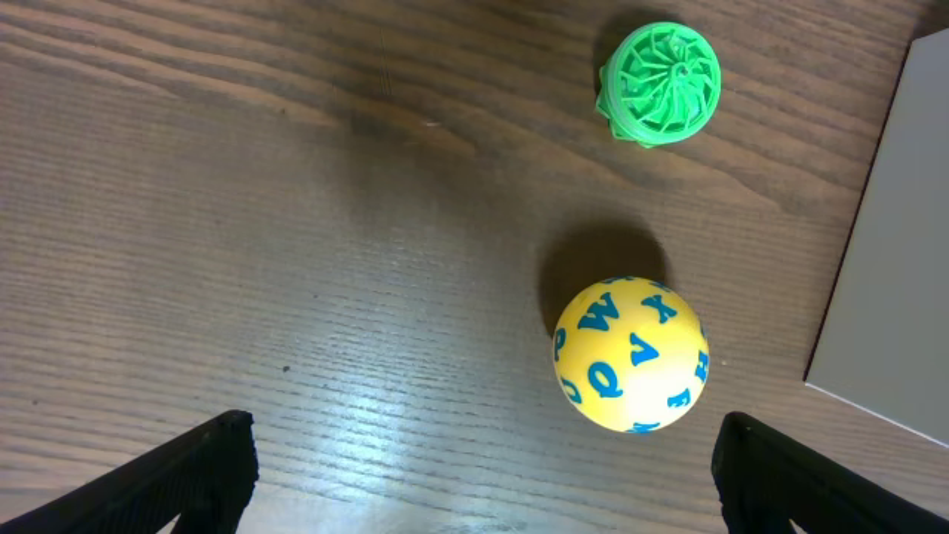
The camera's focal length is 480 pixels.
### In a list sorted by increasing x-coordinate, would an object exactly at the image centre come after or before the green toy?
before

### After a vertical flip of this frame, where would the green toy appear: right or left?
right

